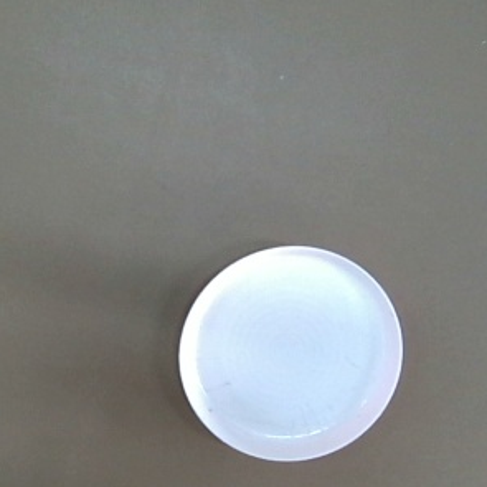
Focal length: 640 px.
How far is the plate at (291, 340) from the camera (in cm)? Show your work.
True span ≈ 18.5 cm
Edges: (179, 353), (401, 353)
Apparent span = 401 − 179 = 222 px
Depth = focal length × true span ÷ apparent span = 640 × 18.5 ÷ 222 = 53.3 cm
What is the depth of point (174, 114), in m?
0.51
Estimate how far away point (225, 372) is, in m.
0.54
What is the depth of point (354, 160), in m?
0.51
